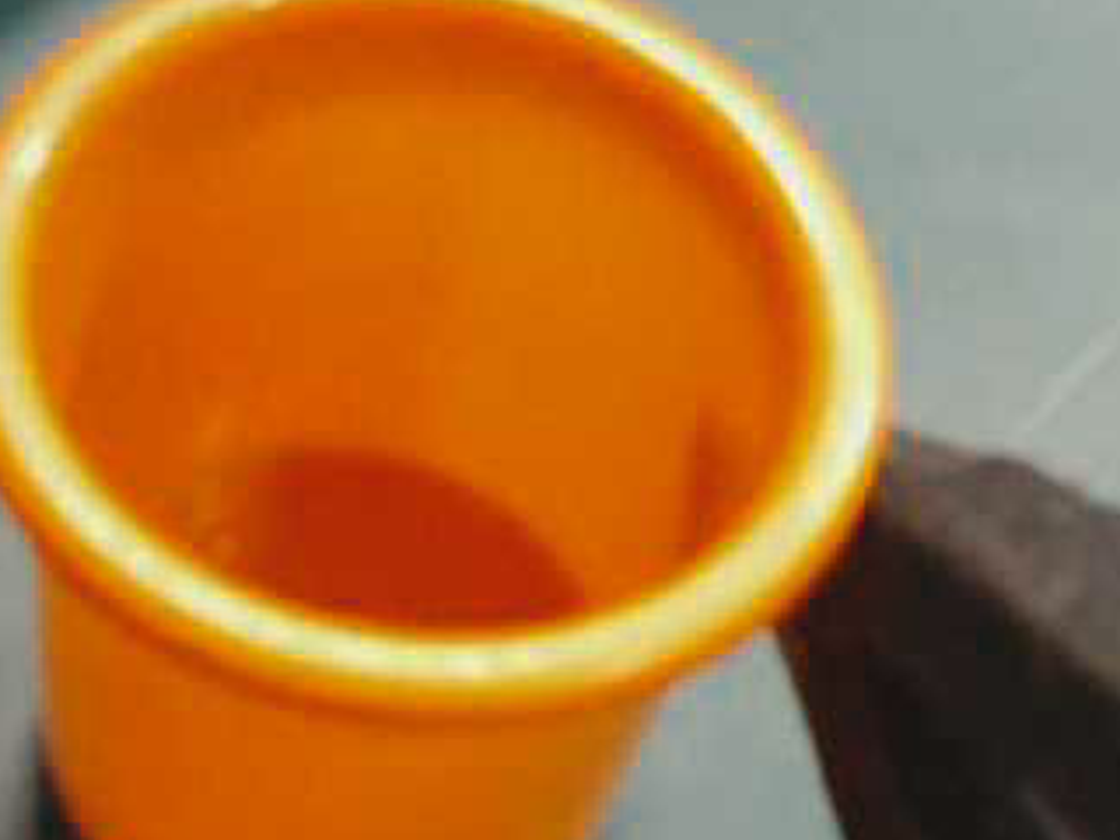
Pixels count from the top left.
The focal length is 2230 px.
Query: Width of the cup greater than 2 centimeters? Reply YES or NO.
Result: YES
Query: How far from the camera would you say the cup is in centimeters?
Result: 18.0
